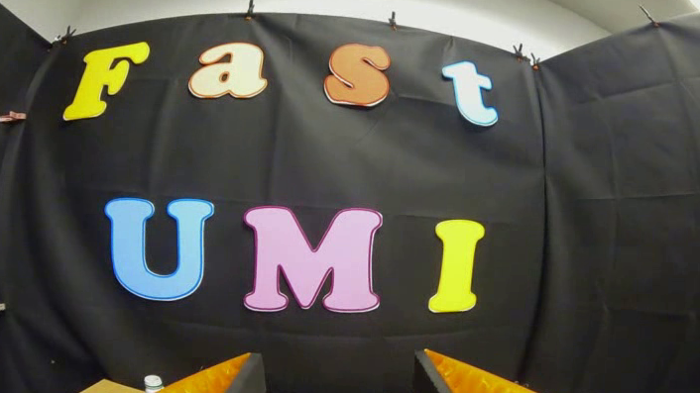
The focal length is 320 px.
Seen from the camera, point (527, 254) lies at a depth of 36.3 inches.
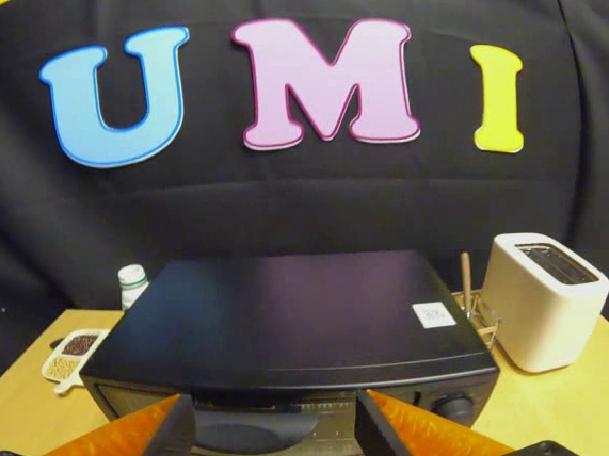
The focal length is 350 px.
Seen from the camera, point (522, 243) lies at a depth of 18.5 inches.
